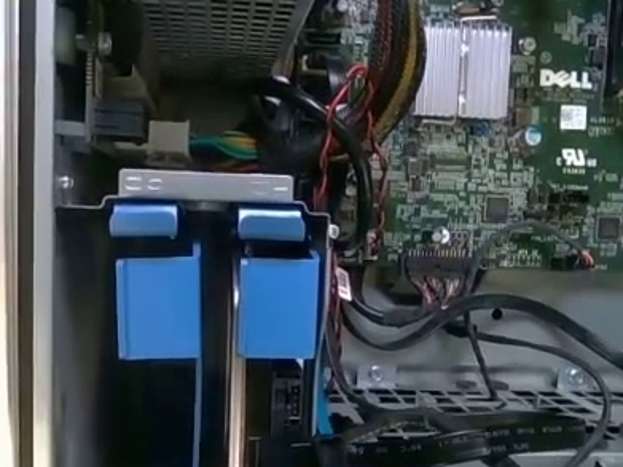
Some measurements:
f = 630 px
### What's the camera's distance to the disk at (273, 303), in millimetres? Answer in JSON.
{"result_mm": 160}

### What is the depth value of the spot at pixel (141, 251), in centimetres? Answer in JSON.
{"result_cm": 15.7}

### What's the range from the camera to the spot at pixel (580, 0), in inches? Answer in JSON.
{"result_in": 12.5}

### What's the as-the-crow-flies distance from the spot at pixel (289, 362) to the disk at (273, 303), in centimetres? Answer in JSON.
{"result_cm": 1.8}

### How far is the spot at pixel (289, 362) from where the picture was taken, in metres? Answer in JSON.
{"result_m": 0.165}

